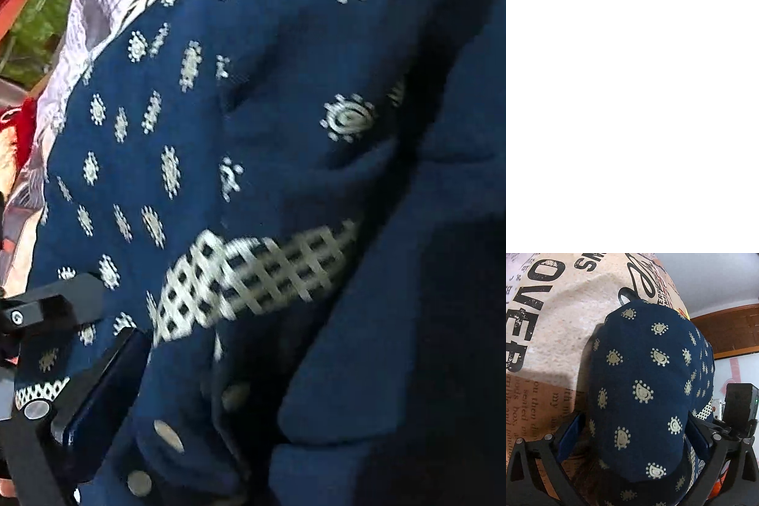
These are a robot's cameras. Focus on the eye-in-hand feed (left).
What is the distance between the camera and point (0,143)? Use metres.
around 0.573 metres

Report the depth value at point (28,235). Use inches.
around 16.0 inches

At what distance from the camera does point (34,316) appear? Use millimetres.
around 127 millimetres

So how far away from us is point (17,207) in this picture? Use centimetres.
around 42.9 centimetres

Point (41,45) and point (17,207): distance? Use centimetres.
around 121.8 centimetres

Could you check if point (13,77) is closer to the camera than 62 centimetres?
no

